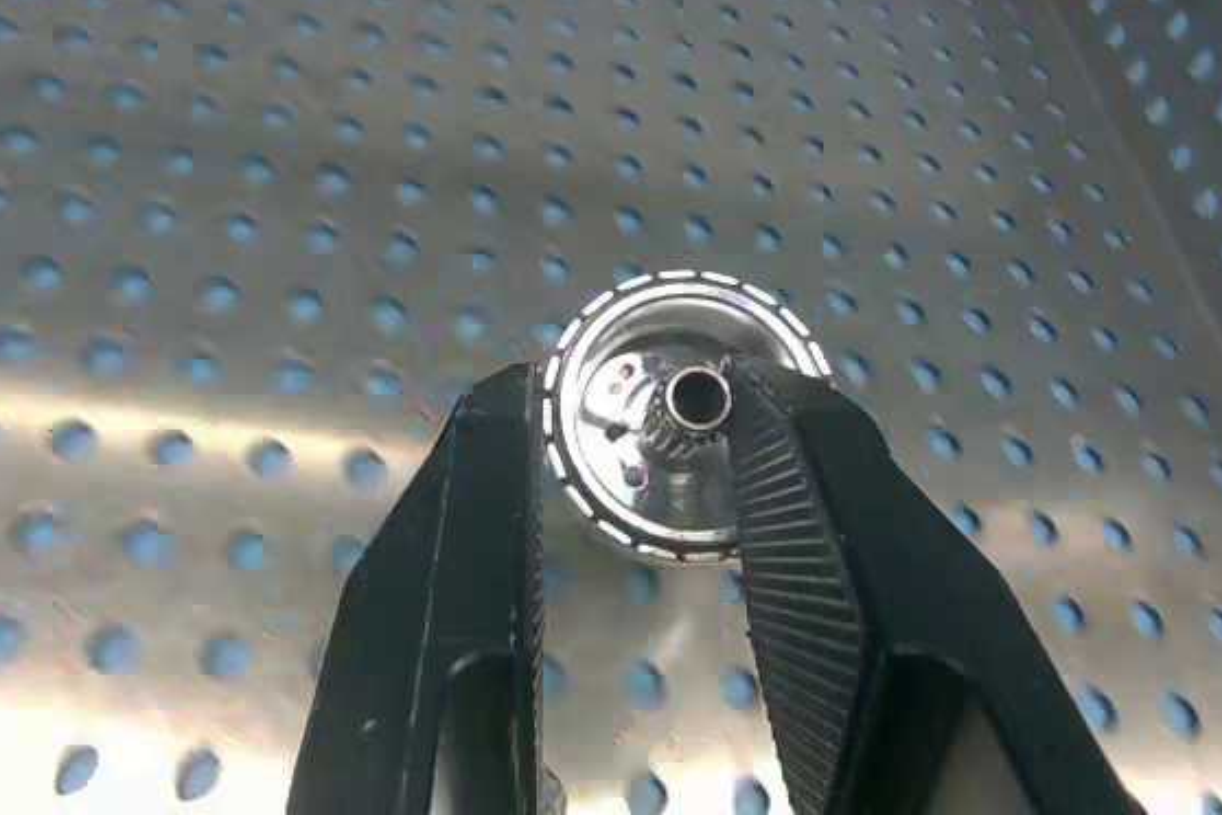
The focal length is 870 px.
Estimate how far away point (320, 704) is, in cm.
5.8
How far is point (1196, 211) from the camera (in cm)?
22.9
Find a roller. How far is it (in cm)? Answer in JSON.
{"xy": [686, 412], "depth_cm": 10.8}
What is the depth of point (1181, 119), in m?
0.238
